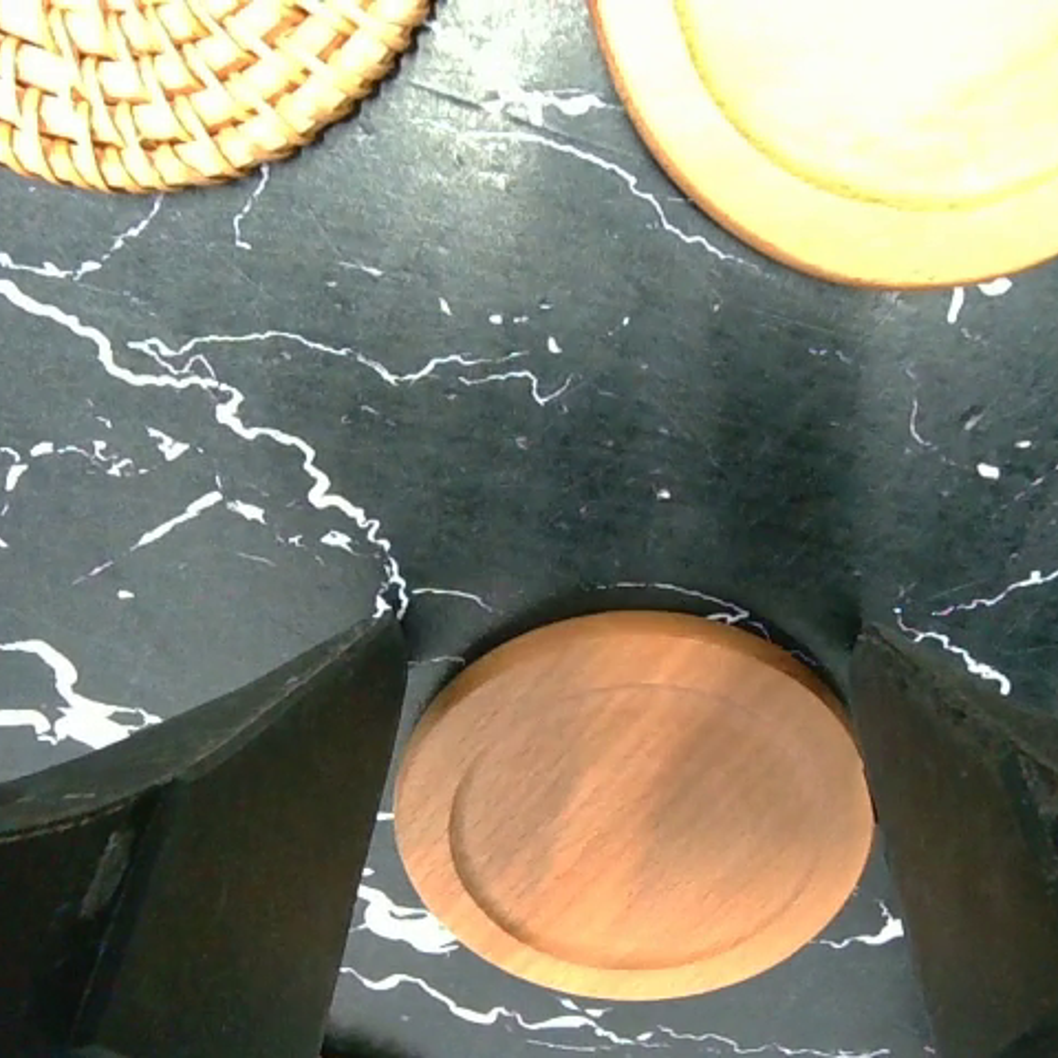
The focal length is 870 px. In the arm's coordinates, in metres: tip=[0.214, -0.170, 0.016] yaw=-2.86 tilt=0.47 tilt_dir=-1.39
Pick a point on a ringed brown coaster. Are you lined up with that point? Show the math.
Ringed brown coaster: at (633, 803)
Spot straight below the gripper: (623, 644)
Offset right in the picture ≈ 0.001 m
Offset up in the picture ≈ -0.028 m
Picture right, in the arm's axes = (cos(yaw), sin(yaw)) = (cos(-2.86), sin(-2.86)) = (-0.961, -0.278)
Picture up, in the arm's axes = (-sin(yaw), cos(yaw)) = (0.278, -0.961)
Move = offset right · picture right + offset up · picture up = 0.001 · (-0.961, -0.278) + (-0.028) · (0.278, -0.961) = (-0.009, 0.027) m
Goal = tip + move = (0.214, -0.170) + (-0.009, 0.027) = (0.205, -0.143) m
Length of the move = √((-0.009)² + 0.027²) = 0.028 m
Lined up (within 0.02 m)? 0.028 ≥ 0.02, so no
